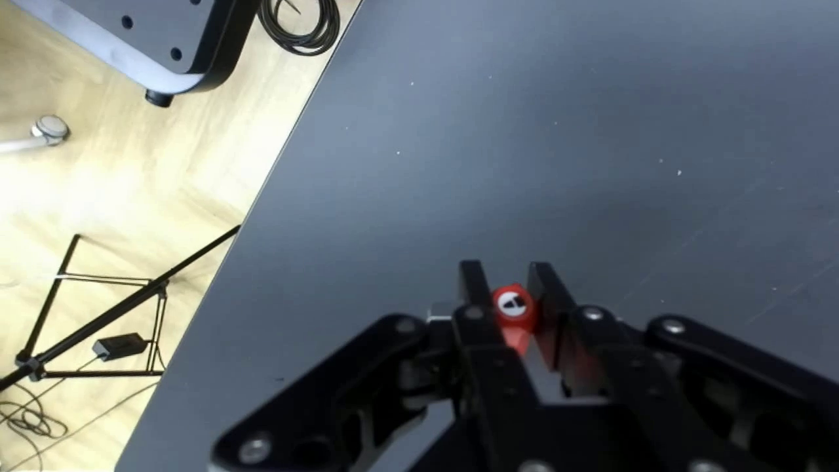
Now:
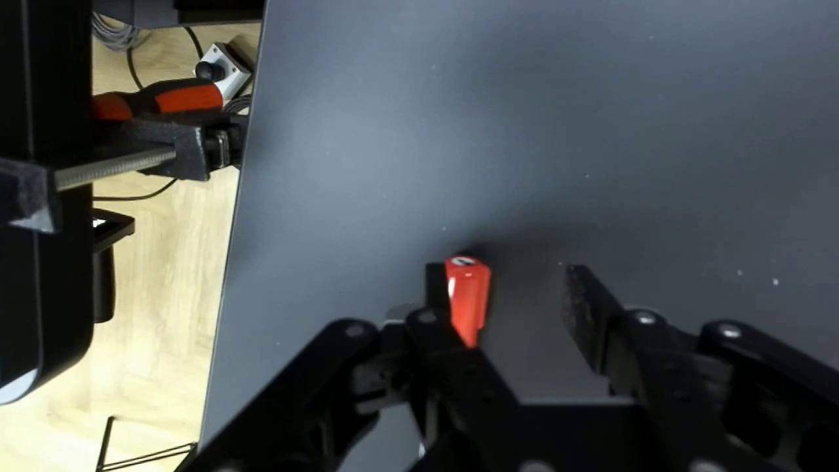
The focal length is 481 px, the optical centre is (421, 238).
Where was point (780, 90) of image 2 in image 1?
[725, 44]
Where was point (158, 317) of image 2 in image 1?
[150, 154]
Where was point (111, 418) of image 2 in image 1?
[77, 236]
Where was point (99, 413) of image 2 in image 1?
[66, 228]
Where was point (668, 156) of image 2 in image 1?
[646, 67]
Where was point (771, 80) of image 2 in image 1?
[722, 35]
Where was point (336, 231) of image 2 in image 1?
[415, 55]
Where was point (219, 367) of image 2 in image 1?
[294, 134]
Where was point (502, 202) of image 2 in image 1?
[533, 67]
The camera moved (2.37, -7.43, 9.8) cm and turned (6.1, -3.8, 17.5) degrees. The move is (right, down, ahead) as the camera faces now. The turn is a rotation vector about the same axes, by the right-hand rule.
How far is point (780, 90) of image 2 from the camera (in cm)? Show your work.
In image 1: (725, 44)
Lens distortion: small
Corrected for the turn = (725, 44) rotated by (-6.1, 3.8, -17.5) degrees = (690, 9)
Parallax in x = 690 - 780 = -90 px
Pixels from centre = 690 - 421 = 269 px
Depth = (focal length * move right - pixels from centre * move ahead) / parallax = (481 * 2.37 - 269 * 9.8) / (-90) = (1139.97 - 2636.2) / (-90) = -1496.23 / (-90) = 16.6 cm
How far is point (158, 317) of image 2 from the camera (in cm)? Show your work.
In image 1: (150, 154)
Lens distortion: small
Corrected for the turn = (150, 154) rotated by (-6.1, 3.8, -17.5) degrees = (187, 284)
Parallax in y = 284 - 317 = -33 px
Pixels from centre = 284 - 238 = 46 px
Depth = (focal length * move down - pixels from centre * move ahead) / parallax = (481 * (-7.43) - 46 * 9.8) / (-33) = (-3573.83 - 450.8) / (-33) = -4024.63 / (-33) = 122.0 cm
